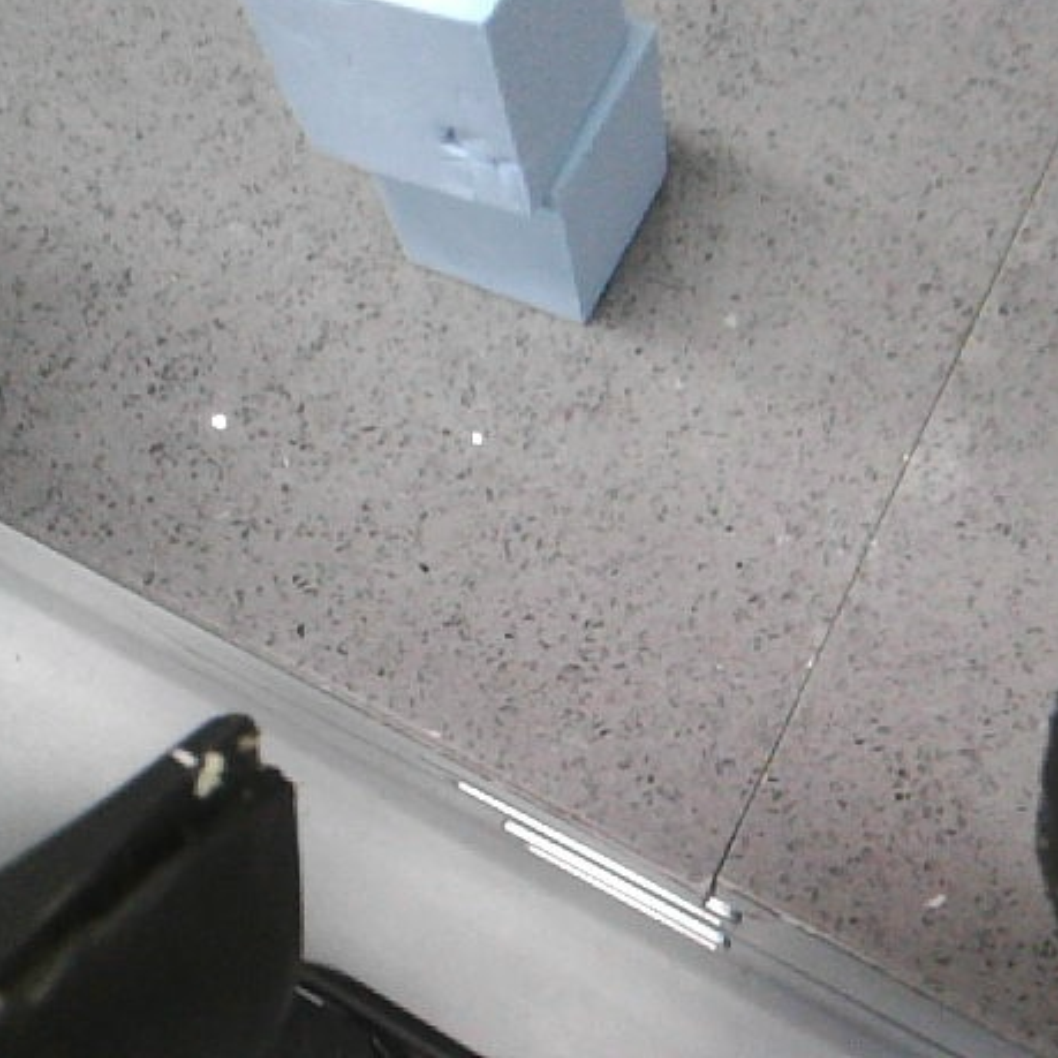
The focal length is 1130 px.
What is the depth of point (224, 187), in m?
0.354
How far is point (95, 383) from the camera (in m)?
0.327
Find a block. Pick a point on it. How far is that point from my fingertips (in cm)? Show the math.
Where the fingertips would meet: pixel (664, 789), depth ≈ 11.7 cm
Block: pixel (446, 72), depth ≈ 23.3 cm
Forward = object depth − fingertip depth = 23.3 − 11.7 = 11.6 cm
Right of the fingertips ≈ -4.2 cm
Down from the fingertips ≈ -11.5 cm
Distance = √(forward² + right² + down²) = √(11.6² + (-4.2)² + (-11.5)²) = 16.9 cm
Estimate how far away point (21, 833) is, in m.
1.153
